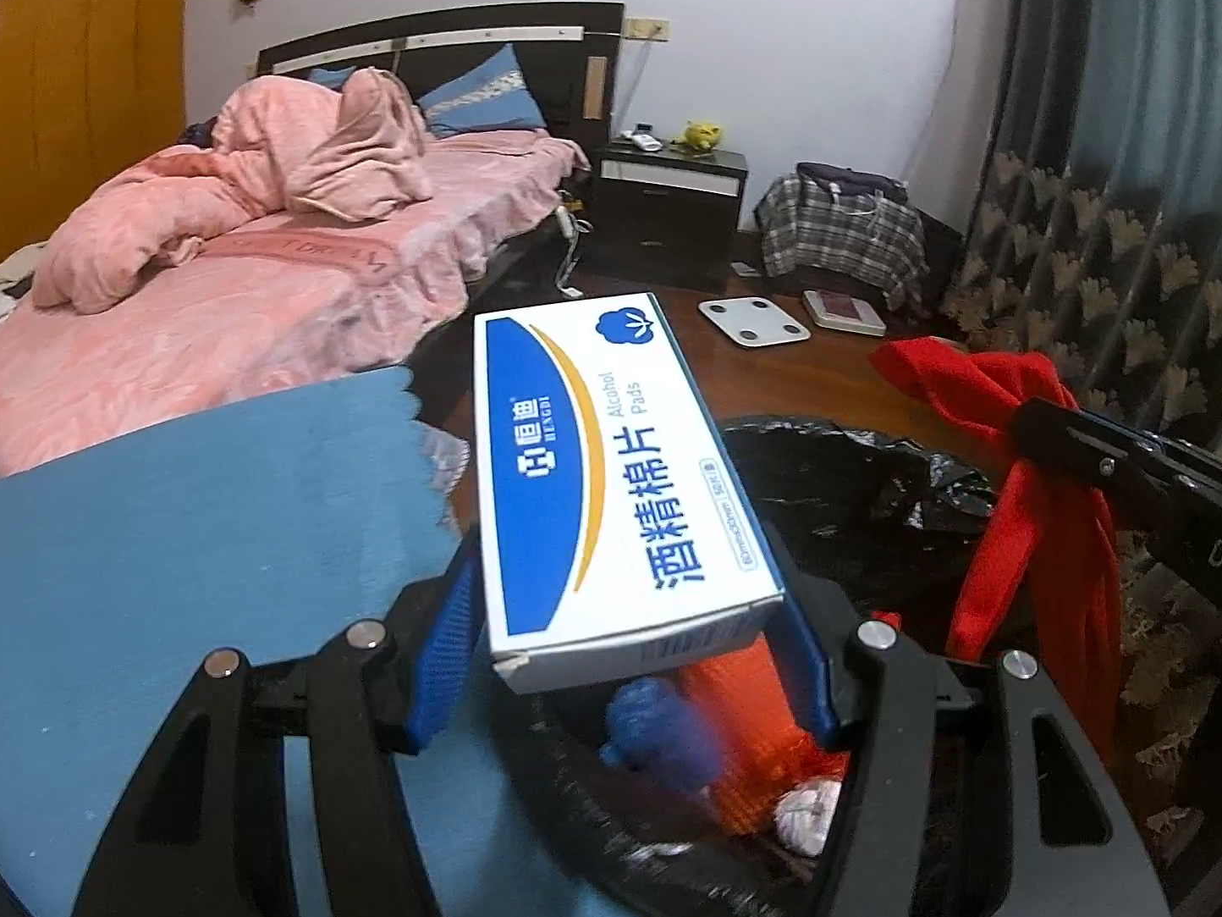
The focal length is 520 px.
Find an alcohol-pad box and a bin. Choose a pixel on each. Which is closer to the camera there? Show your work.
Alcohol-pad box: pixel (609, 479), depth ≈ 10.6 cm
Bin: pixel (838, 479), depth ≈ 36.6 cm
Compare the depths: 10.6 < 36.6
Closer: alcohol-pad box
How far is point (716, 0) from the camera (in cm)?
147.5
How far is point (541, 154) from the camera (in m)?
1.542
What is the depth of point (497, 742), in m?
0.197
